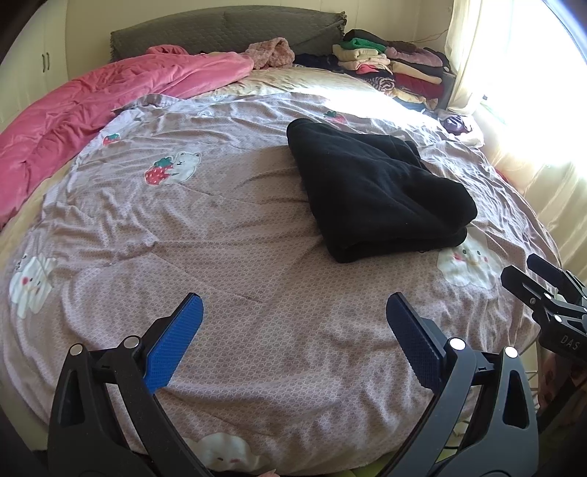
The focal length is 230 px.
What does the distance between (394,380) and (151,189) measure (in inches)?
14.12

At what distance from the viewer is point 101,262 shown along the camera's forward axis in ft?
0.573

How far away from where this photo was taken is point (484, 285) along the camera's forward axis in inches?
8.19

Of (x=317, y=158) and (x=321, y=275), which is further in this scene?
(x=317, y=158)

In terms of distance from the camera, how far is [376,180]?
0.723 feet

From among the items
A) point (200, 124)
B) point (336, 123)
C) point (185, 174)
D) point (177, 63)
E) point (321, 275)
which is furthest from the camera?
point (177, 63)

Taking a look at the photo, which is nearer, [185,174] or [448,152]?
[185,174]

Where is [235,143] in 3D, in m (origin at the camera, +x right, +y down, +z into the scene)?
(-0.101, -0.158, 0.363)

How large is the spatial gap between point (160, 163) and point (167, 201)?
11.5 cm

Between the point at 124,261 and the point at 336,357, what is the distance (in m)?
0.219

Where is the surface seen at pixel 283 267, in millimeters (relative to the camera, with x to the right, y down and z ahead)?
(-9, 30, 205)

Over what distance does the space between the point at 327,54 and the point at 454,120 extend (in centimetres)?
121.7

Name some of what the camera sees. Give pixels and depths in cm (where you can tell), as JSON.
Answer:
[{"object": "pink blanket", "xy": [92, 113]}, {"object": "folded black garment", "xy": [378, 194], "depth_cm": 20.3}, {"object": "purple bedsheet", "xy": [239, 257], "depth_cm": 20.8}]

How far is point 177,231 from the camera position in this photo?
22.1 centimetres

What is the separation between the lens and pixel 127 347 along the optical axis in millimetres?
57

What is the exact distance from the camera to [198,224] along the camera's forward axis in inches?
9.12

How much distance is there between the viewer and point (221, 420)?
0.374ft

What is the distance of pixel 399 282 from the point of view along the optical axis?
0.205 metres
